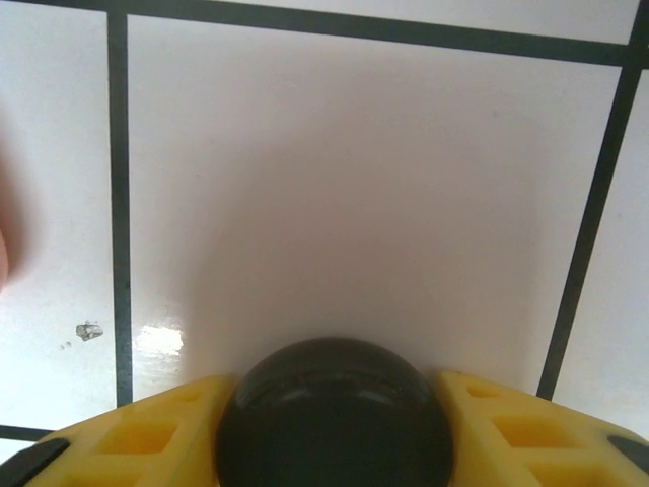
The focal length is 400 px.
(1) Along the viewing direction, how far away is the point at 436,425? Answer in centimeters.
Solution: 7.9
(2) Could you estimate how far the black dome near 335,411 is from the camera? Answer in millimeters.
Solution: 75
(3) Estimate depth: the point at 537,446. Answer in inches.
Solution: 2.8
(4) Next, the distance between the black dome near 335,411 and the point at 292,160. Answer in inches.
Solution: 2.0
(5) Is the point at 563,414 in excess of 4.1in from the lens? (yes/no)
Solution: No
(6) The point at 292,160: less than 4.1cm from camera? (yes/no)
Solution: No
